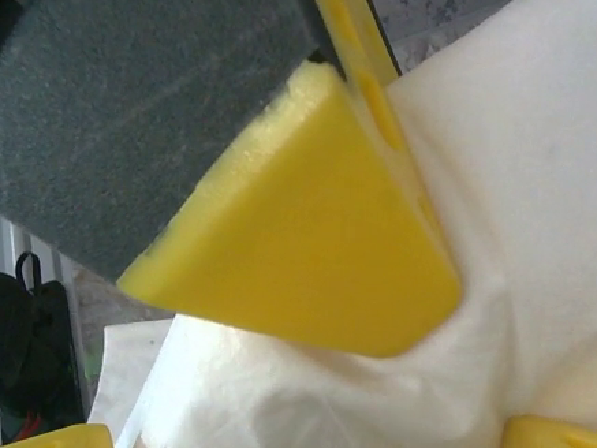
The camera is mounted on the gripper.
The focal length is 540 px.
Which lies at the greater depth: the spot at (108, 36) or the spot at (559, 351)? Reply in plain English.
The spot at (559, 351) is more distant.

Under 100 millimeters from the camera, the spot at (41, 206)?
Yes

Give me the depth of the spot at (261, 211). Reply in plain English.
Somewhere near 55 millimeters.

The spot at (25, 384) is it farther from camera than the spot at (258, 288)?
Yes

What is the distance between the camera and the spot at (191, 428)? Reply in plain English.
Close to 79 millimeters.

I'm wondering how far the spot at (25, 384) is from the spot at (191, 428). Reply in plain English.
422 millimeters

